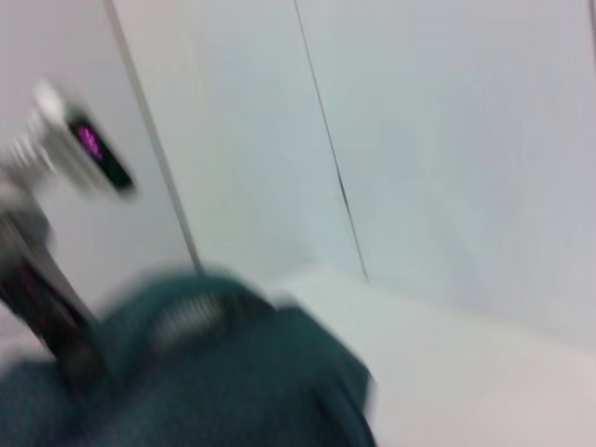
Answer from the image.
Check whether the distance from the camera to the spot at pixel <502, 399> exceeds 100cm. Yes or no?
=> no
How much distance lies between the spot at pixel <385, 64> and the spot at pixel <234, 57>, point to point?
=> 36.4cm
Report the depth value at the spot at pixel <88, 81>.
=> 138.4cm
